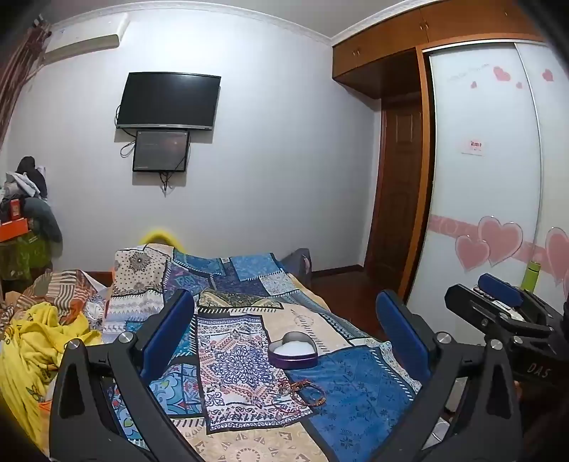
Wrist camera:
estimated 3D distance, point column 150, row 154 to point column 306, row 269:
4.7 feet.
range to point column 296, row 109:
5.4 feet.
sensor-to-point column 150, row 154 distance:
3.9 feet.
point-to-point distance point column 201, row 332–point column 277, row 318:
0.7 feet.
